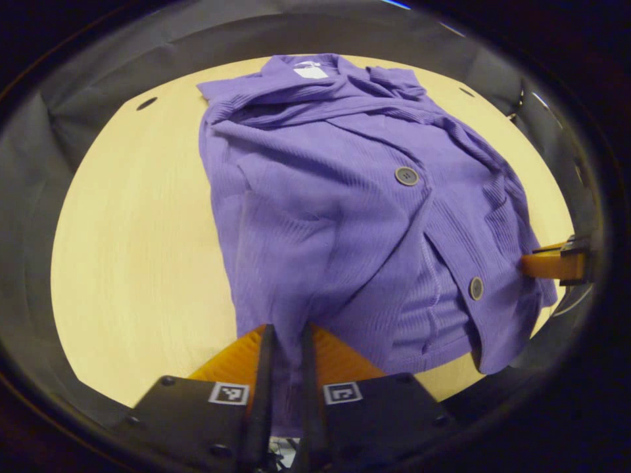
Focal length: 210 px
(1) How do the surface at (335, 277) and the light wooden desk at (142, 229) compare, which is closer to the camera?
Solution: The surface at (335, 277).
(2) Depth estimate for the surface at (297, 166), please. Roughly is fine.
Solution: 166 millimeters.
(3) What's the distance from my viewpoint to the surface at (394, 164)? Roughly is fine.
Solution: 186 millimeters.
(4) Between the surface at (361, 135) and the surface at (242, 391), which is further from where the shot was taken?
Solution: The surface at (361, 135).
